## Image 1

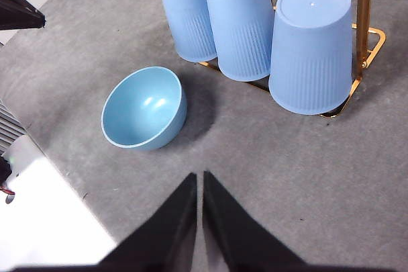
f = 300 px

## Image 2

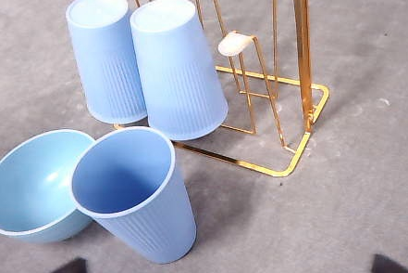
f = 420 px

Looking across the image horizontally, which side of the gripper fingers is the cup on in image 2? Left.
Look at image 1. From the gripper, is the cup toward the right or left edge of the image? Right.
